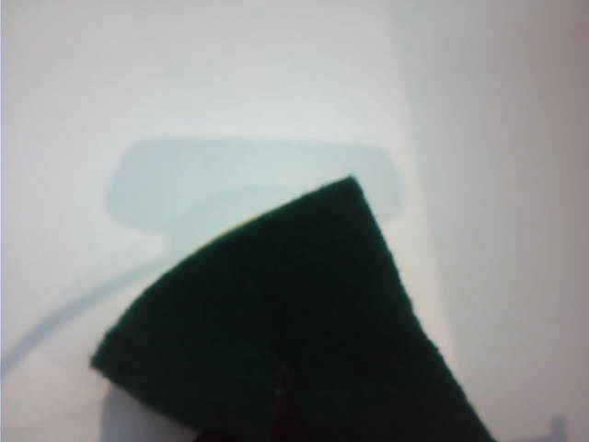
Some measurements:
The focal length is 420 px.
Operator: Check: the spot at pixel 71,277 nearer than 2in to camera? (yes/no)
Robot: no
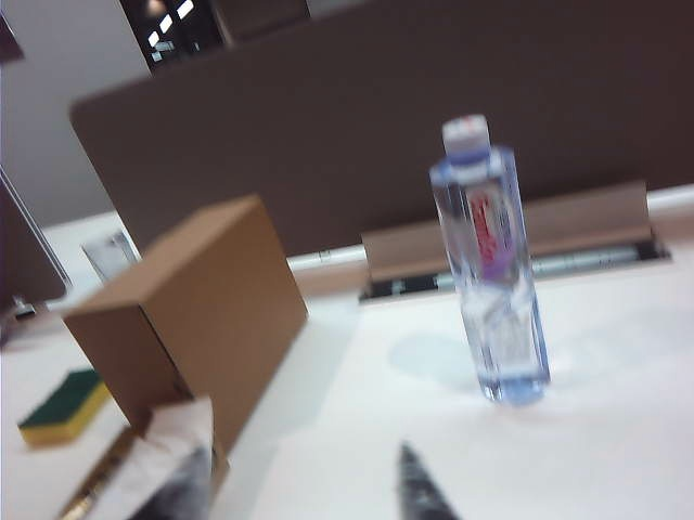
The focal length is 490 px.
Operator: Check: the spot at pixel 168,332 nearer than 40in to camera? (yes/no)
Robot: yes
